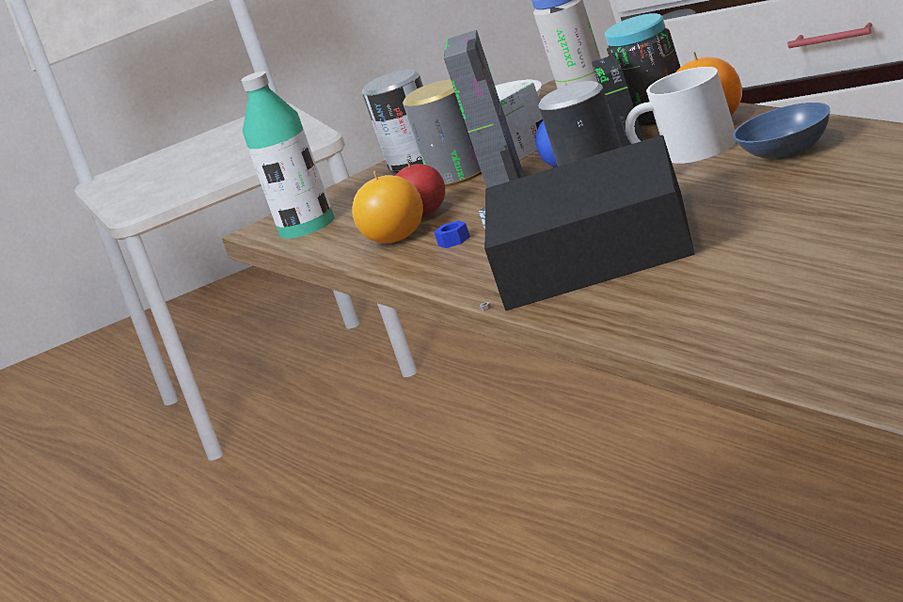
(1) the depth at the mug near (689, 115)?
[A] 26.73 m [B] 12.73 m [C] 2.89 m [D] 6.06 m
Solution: C
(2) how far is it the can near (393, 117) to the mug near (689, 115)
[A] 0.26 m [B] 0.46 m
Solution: B
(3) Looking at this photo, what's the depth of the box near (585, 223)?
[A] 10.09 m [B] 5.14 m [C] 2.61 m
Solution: C
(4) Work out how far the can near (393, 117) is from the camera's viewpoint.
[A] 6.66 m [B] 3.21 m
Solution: B
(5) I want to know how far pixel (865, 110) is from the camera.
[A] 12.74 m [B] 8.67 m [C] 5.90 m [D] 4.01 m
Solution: D
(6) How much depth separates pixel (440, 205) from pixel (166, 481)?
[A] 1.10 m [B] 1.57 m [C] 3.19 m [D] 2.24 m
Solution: B
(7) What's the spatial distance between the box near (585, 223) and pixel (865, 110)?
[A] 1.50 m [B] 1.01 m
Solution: A
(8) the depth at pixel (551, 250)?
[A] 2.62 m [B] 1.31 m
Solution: A
